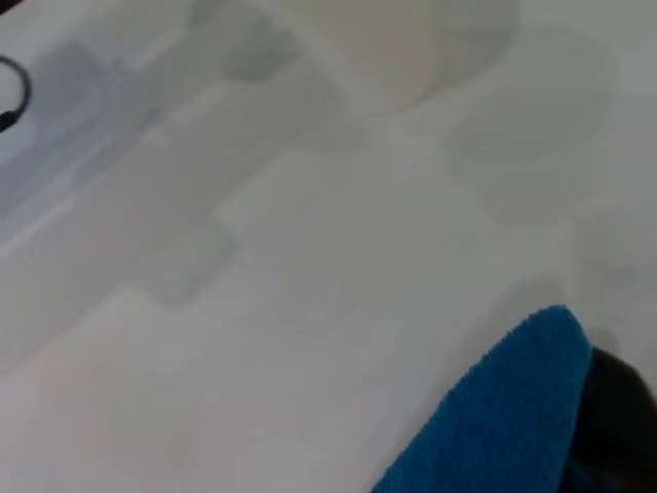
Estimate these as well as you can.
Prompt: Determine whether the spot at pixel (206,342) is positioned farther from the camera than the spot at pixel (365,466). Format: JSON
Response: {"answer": true}

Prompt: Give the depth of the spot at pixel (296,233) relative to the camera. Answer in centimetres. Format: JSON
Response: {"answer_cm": 30}

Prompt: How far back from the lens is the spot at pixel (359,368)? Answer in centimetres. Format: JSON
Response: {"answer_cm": 27}

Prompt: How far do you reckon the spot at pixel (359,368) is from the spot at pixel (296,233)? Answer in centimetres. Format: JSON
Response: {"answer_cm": 8}

